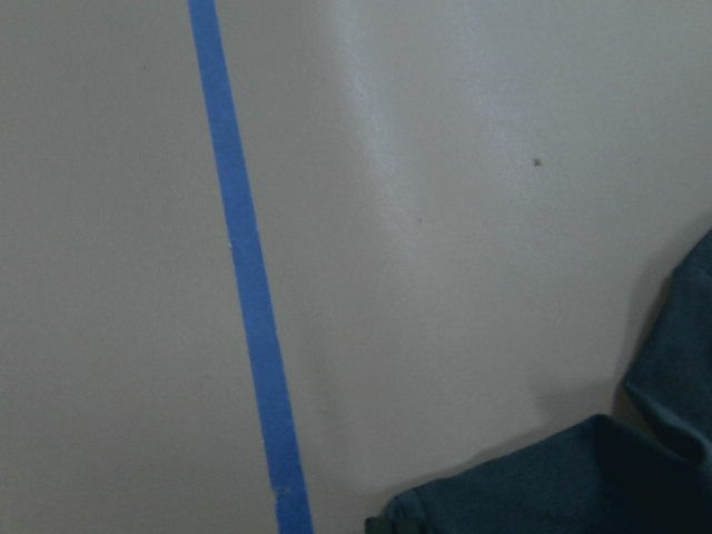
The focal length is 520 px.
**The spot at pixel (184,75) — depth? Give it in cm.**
19.0

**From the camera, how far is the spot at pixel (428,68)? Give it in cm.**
21.4

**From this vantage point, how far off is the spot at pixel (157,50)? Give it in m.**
0.191

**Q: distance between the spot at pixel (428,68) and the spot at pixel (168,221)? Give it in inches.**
4.8

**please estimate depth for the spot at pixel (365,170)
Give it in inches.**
7.6

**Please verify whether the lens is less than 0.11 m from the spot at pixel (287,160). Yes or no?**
no

